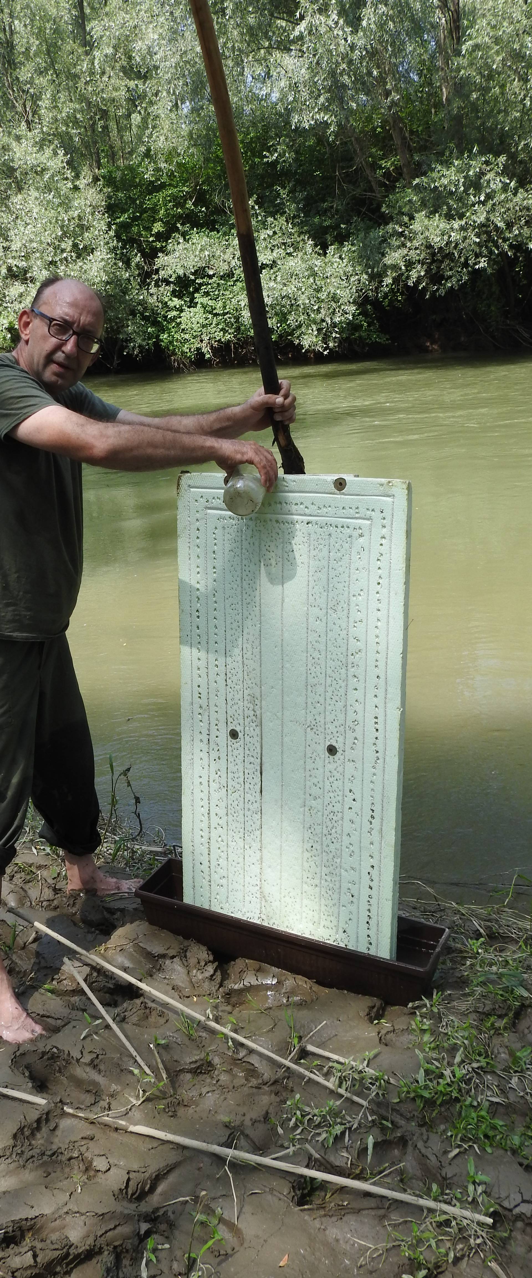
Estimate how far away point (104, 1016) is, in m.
2.223
